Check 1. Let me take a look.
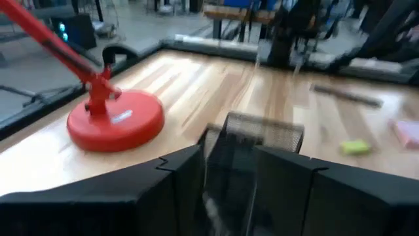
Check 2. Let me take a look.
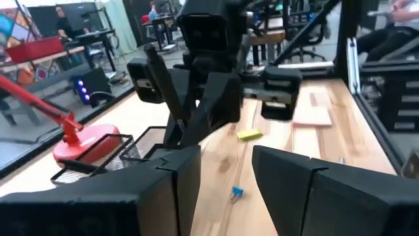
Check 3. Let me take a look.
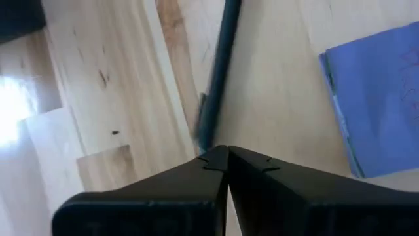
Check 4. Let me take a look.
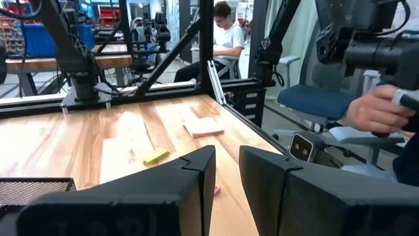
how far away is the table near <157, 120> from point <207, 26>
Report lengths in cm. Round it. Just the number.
34
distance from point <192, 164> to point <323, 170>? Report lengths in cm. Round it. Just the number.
4
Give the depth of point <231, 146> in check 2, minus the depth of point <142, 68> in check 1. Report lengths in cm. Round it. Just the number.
-13
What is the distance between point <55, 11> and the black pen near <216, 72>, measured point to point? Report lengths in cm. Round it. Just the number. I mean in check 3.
13
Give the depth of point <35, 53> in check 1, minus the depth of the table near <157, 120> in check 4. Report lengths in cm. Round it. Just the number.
226
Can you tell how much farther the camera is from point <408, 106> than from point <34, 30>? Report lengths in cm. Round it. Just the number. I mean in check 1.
18
